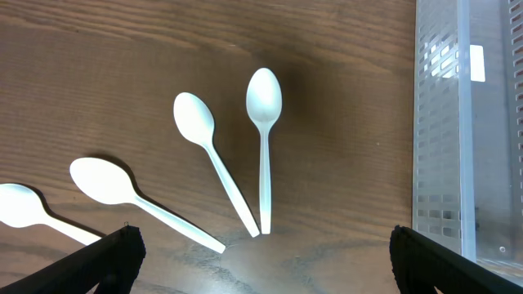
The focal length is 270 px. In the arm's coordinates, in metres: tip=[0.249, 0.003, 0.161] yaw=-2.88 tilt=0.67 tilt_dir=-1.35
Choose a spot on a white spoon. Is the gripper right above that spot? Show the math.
White spoon: at (264, 92)
Going straight down, the gripper lands at: (256, 219)
Error right in the image ≈ 0.007 m
Error up in the image ≈ 0.129 m
Image right, in the arm's axes = (cos(yaw), sin(yaw)) = (cos(-2.88), sin(-2.88)) = (-0.966, -0.259)
Image up, in the arm's axes = (-sin(yaw), cos(yaw)) = (0.259, -0.966)
Move = error right · image right + error up · image up = 0.007 · (-0.966, -0.259) + 0.129 · (0.259, -0.966) = (0.027, -0.126) m
Goal = tip + move = (0.249, 0.003) + (0.027, -0.126) = (0.276, -0.123) m
Length of the move = √(0.027² + (-0.126)²) = 0.129 m
Lined up (within 0.02 m)? 0.129 ≥ 0.02, so no
